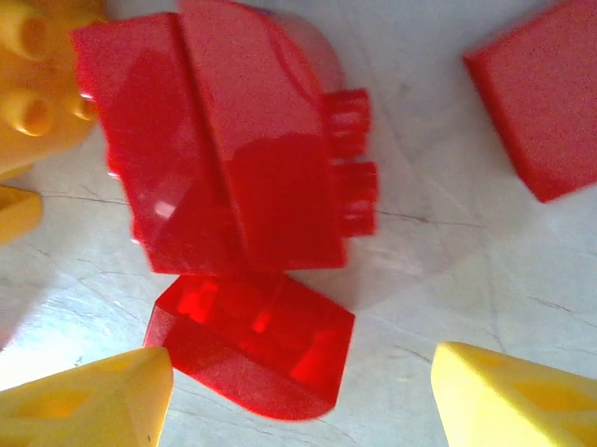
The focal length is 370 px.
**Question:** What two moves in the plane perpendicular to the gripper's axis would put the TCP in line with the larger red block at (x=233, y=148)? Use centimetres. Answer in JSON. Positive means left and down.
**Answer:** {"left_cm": 1.2, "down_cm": -5.7}

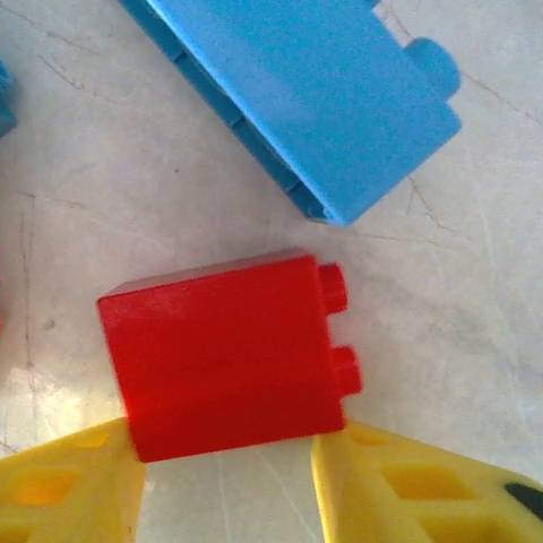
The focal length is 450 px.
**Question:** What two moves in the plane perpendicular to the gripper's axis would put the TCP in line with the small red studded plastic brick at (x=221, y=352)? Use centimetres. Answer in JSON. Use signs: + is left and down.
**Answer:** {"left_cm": 0.1, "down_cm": -2.8}

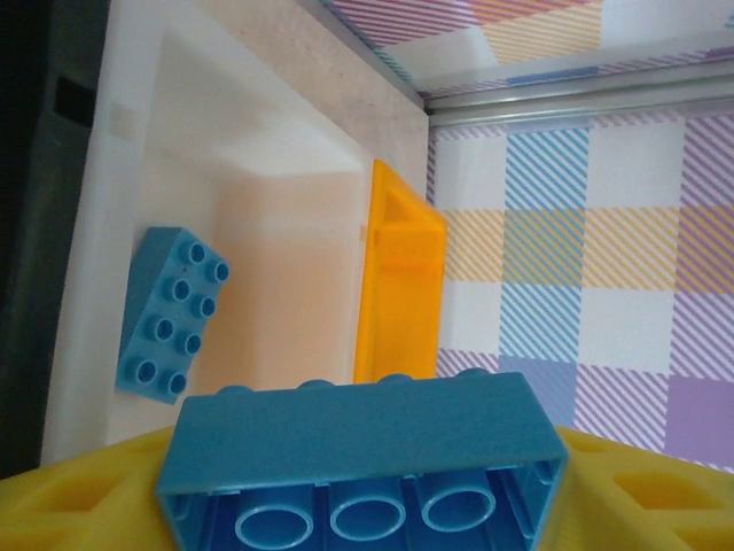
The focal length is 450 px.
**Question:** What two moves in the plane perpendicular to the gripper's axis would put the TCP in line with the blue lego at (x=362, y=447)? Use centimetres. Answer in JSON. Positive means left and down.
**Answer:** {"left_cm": 0.0, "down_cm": -1.7}

